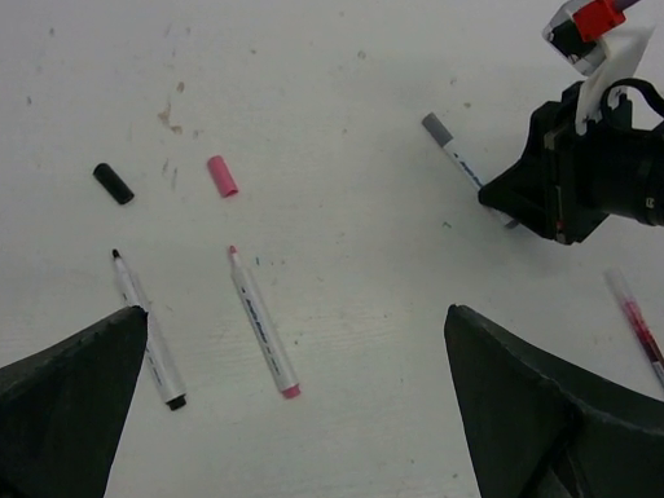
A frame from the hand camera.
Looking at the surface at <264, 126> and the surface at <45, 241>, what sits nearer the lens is the surface at <45, 241>.
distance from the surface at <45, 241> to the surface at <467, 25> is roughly 424 mm
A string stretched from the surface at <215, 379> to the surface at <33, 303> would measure 124 mm.
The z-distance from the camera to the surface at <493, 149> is 455 mm.
